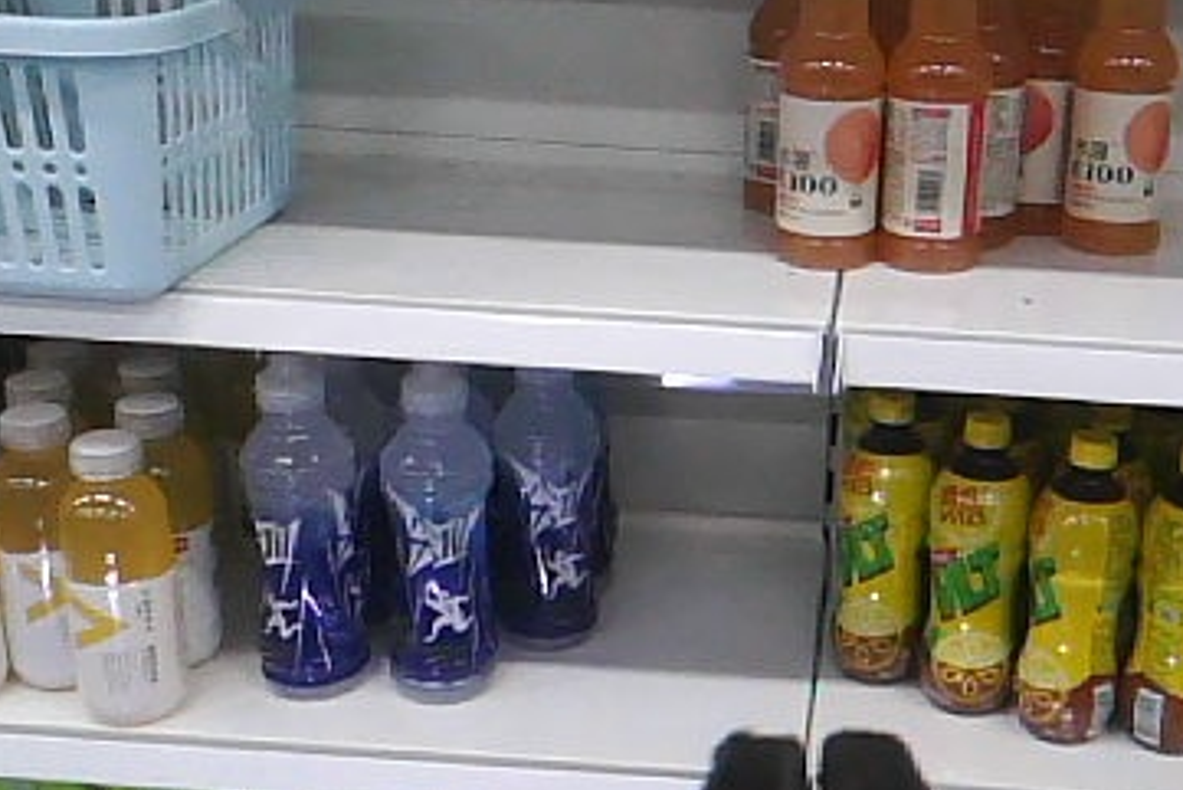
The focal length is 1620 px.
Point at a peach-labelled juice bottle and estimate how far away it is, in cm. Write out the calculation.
Location: (827, 211)
Edge pixels: (783, 94), (881, 98)
Size in pixels = sqrt((881 - 783)**2 + (98 - 94)**2) = 98 px
Actual size ~ 5.8 cm
Depth = focal length * actual size / size in pixels = 1620 * 5.8 / 98 = 95.9 cm
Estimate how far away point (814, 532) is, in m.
1.32
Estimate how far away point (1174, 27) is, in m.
1.17
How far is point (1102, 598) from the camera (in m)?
1.02
